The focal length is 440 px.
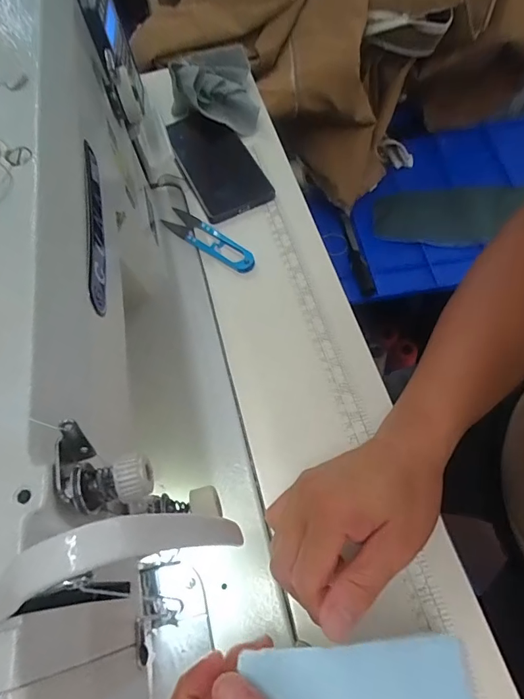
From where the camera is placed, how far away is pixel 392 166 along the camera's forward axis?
2.630 ft

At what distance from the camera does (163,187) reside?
0.497m

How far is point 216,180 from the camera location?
0.476 m

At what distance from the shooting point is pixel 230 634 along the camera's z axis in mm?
290

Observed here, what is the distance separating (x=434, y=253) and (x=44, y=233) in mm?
690

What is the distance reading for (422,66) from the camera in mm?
667

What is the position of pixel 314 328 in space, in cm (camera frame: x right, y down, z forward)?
(4.7, -1.8, 39.1)

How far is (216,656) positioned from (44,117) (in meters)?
0.299

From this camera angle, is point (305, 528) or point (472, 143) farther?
point (472, 143)

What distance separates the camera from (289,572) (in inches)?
10.45

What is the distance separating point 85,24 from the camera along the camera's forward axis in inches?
13.31

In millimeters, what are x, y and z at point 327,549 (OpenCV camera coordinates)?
(37, 115, 251)

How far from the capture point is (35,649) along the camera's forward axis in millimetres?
115

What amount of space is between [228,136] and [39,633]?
19.65 inches

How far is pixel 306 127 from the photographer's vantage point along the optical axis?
0.626 metres

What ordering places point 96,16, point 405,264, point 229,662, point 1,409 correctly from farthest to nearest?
1. point 405,264
2. point 96,16
3. point 229,662
4. point 1,409

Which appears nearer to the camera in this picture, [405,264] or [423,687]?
[423,687]

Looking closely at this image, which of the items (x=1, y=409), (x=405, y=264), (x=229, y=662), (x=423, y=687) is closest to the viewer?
(x=1, y=409)

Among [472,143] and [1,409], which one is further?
[472,143]

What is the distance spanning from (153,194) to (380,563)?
41.6 centimetres

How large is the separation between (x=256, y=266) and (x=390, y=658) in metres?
0.319

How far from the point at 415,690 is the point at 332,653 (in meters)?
0.044

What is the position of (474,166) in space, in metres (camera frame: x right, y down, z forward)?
(0.426, -0.367, 0.881)
